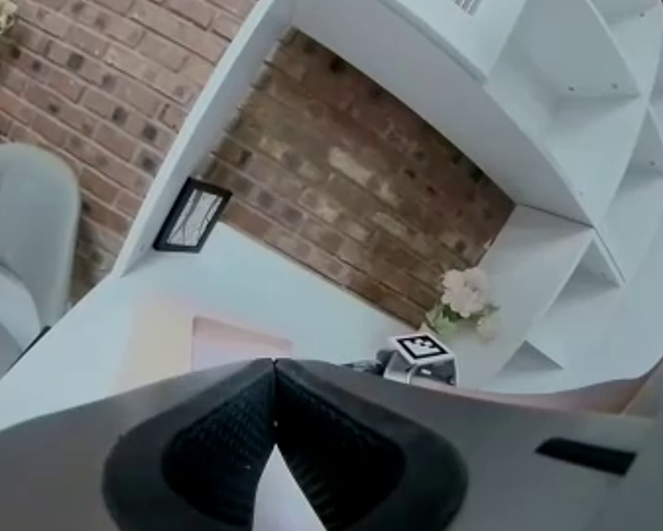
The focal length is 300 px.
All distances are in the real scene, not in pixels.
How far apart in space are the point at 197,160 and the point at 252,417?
0.467m

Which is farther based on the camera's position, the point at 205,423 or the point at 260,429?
the point at 260,429

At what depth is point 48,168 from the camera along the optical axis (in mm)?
415

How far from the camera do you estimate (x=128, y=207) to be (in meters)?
0.594

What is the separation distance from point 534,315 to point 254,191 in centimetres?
65.8

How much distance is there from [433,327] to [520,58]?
68.1 cm

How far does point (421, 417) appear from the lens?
0.075 meters

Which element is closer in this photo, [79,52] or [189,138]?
[189,138]

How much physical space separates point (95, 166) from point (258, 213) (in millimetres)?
419

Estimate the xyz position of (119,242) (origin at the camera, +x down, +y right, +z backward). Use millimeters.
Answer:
(-41, -526, -623)

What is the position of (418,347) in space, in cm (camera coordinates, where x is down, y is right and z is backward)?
(10.5, 11.1, -38.5)

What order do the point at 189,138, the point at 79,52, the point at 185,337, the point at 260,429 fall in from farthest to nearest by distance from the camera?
the point at 79,52
the point at 189,138
the point at 185,337
the point at 260,429

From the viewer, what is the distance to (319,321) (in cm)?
70.2

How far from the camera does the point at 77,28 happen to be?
0.387 metres

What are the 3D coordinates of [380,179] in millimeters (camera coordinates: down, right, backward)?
(-204, 123, -704)

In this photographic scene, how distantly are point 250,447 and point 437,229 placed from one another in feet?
2.557

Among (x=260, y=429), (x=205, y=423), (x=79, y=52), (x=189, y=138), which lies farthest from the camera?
(x=79, y=52)

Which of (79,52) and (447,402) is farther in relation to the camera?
(79,52)

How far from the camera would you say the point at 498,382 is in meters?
0.835

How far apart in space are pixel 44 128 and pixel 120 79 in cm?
24.7

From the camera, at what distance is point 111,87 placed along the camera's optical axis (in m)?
0.472

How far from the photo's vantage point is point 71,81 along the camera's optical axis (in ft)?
1.433

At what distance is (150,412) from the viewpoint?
0.065m
